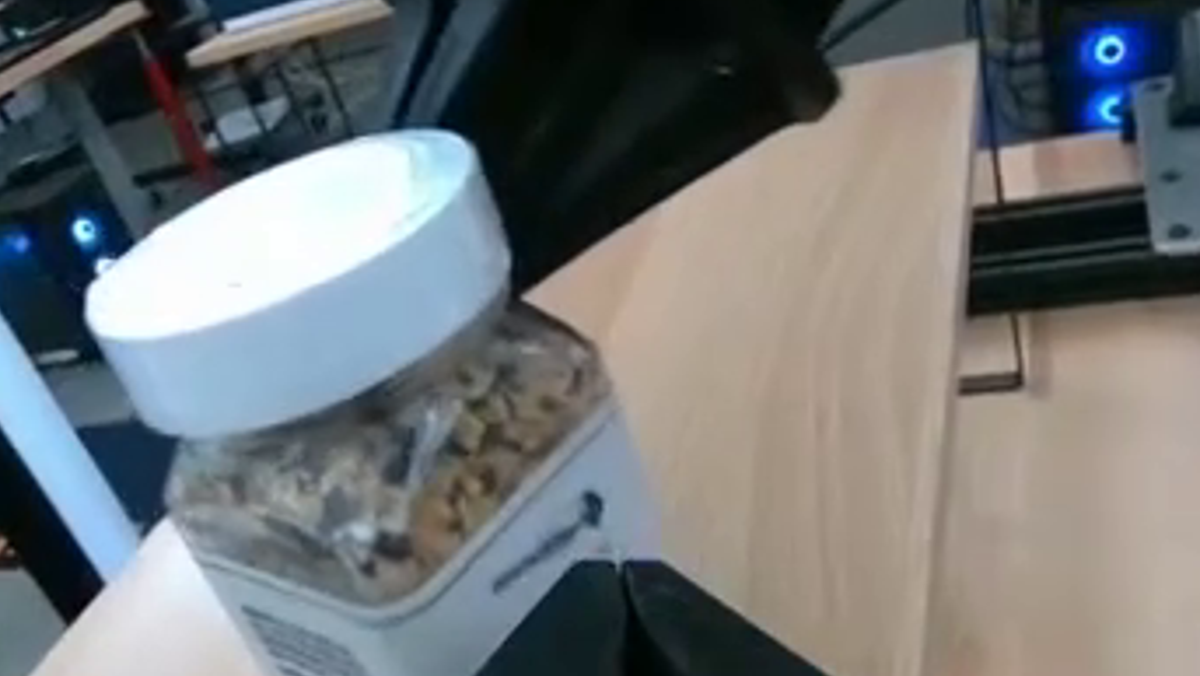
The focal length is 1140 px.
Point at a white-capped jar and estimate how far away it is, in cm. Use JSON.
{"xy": [407, 471], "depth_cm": 12.2}
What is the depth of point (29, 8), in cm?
371.8
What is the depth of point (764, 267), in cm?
31.2
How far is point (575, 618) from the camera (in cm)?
9.0
